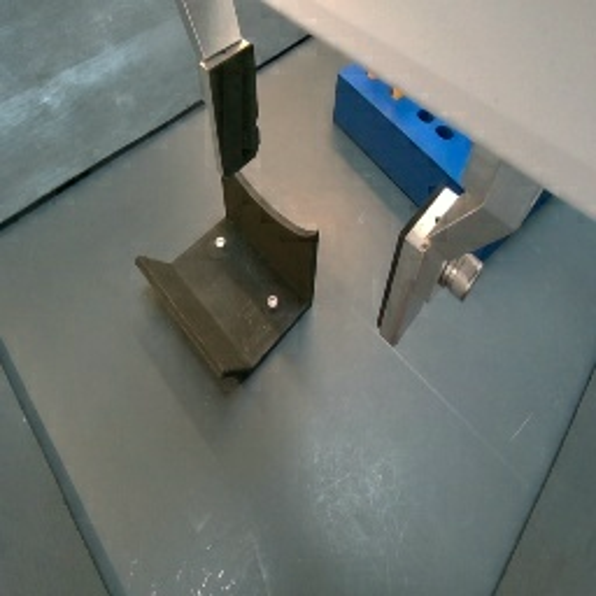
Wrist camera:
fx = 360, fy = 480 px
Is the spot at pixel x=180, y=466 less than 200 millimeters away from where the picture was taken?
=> no
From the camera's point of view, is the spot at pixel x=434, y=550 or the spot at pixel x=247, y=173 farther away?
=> the spot at pixel x=247, y=173
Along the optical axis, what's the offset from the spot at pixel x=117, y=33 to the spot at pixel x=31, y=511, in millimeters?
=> approx. -187 millimeters
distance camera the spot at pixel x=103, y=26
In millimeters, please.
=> approx. 418 millimeters
